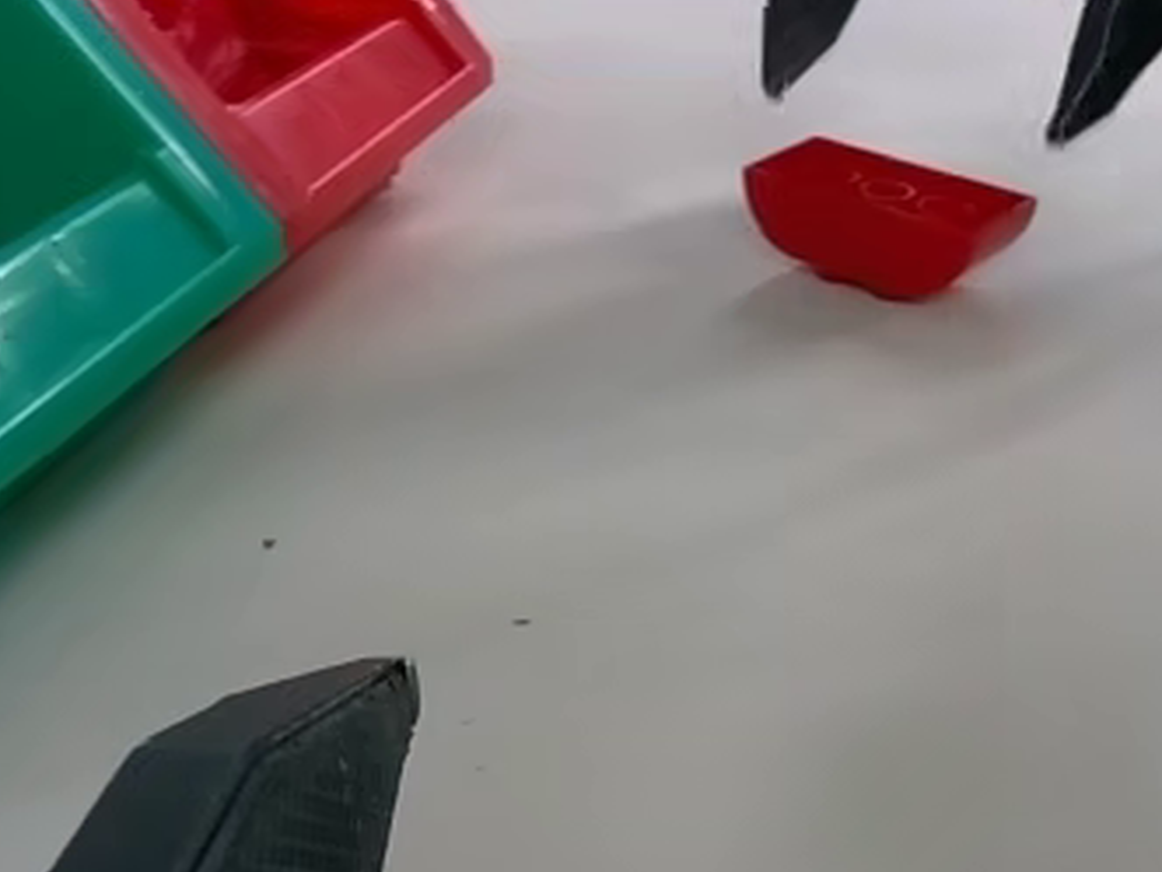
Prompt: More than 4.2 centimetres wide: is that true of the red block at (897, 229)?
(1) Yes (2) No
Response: 2

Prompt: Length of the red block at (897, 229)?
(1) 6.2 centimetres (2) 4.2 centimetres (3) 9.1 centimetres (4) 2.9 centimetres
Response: 1

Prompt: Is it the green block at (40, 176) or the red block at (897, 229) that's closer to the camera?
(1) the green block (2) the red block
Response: 1

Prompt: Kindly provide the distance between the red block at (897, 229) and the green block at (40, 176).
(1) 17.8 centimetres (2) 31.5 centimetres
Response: 1

